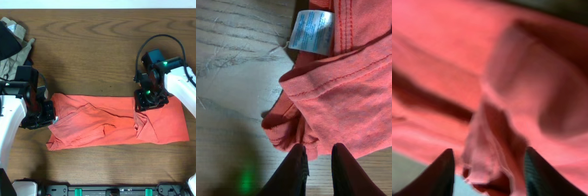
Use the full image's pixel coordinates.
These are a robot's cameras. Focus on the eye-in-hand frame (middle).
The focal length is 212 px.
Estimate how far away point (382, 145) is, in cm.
16.0
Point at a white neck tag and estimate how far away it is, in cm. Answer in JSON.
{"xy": [311, 32], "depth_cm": 14.8}
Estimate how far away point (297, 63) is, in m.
0.163
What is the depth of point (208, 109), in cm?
17.7
